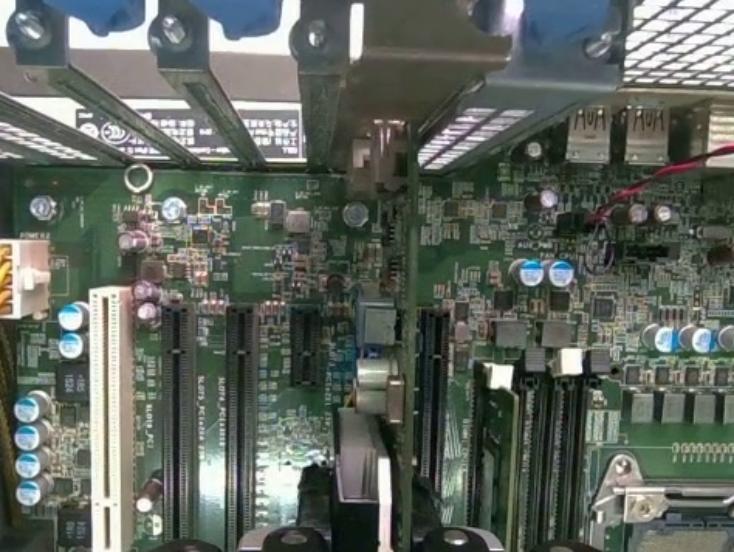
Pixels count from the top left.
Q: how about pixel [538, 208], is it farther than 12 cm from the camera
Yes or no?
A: yes
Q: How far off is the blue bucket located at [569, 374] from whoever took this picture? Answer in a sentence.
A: This photo doesn't show any blue bucket.
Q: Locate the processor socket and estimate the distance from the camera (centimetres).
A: [688, 515], 21.0 cm
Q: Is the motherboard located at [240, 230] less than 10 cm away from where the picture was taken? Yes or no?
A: no
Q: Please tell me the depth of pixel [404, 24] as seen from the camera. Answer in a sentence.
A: In this image, the depth of pixel [404, 24] is roughly 8.5 cm.
